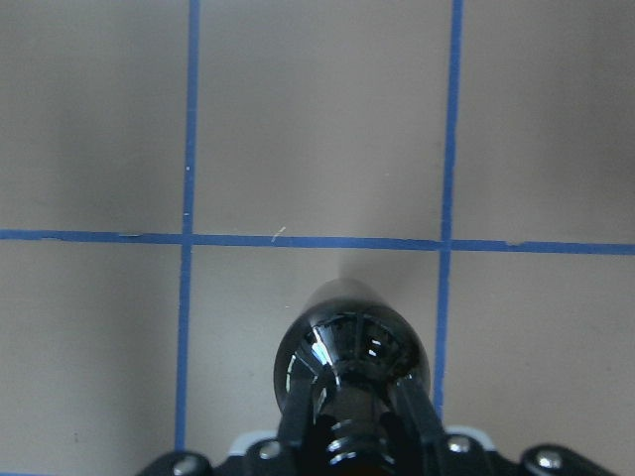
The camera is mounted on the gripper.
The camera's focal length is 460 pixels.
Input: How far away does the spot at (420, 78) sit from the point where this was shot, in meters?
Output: roughly 0.422 meters
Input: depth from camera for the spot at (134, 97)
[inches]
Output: roughly 17.2 inches
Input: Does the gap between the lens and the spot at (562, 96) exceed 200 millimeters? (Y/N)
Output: Y
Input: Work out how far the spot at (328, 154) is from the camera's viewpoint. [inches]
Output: roughly 16.8 inches
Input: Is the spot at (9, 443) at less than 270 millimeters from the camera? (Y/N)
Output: N
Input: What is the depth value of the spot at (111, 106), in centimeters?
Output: roughly 43.8 centimeters
